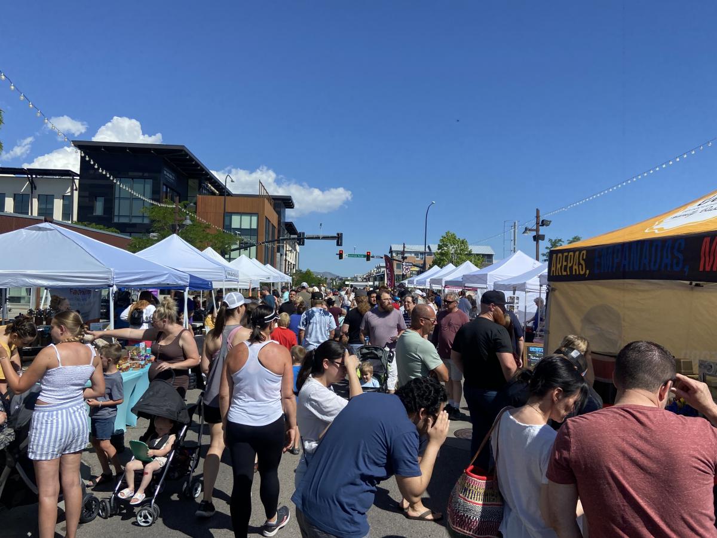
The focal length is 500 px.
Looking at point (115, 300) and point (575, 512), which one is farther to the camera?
point (115, 300)

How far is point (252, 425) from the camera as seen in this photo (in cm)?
351

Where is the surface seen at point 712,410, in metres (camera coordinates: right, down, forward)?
(1.64, 0.66, 2.32)

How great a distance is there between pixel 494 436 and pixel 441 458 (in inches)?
145

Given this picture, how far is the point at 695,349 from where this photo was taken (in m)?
5.57

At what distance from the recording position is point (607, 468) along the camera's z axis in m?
1.79

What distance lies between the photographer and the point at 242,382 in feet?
11.6

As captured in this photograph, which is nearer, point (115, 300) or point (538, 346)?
point (538, 346)

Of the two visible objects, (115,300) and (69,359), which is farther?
(115,300)

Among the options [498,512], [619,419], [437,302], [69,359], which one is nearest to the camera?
[619,419]

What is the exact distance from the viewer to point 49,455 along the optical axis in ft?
11.2

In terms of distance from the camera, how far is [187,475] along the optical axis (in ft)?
15.4

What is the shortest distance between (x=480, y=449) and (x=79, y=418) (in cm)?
286

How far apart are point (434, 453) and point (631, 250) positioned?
3344 millimetres

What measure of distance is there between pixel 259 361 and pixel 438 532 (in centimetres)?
208

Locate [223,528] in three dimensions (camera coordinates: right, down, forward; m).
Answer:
(-1.09, 2.10, 4.06)

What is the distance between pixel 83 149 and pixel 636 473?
55.6 metres

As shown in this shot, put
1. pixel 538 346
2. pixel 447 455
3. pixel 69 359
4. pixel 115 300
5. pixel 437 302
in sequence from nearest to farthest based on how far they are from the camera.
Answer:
pixel 69 359 < pixel 447 455 < pixel 538 346 < pixel 115 300 < pixel 437 302

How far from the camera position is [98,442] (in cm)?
475

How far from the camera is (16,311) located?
24.4 metres

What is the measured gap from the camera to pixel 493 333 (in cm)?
456

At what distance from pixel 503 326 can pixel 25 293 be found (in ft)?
90.8

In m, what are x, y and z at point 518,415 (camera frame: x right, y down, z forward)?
(0.73, 0.66, 2.27)
